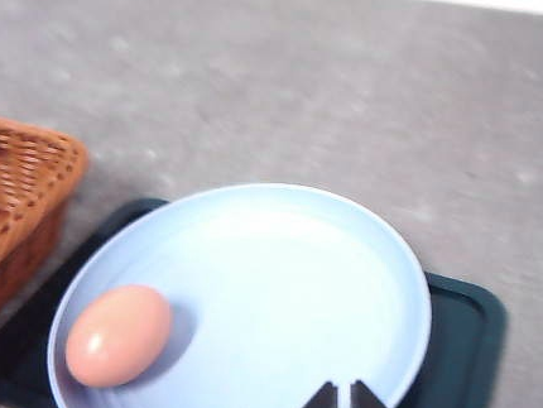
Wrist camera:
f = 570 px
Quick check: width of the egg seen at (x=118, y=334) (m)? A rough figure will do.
0.06 m

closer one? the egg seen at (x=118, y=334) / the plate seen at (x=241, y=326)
the egg

